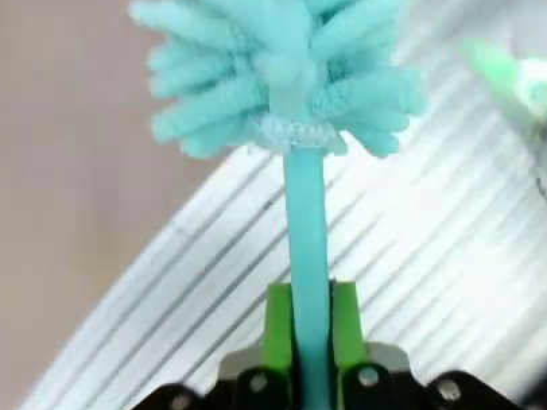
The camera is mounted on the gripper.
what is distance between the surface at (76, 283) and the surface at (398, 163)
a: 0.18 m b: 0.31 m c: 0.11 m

b: 0.31 m

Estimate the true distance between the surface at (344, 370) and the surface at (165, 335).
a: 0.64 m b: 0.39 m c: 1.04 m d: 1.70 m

b: 0.39 m

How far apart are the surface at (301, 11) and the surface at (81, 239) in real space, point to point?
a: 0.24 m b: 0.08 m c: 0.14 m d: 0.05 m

a: 0.24 m

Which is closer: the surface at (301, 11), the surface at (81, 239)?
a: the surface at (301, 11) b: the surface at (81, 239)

a: the surface at (301, 11)

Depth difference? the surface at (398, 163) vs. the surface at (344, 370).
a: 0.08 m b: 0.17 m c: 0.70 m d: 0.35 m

d: 0.35 m

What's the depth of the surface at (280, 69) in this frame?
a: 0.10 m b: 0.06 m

a: 0.10 m

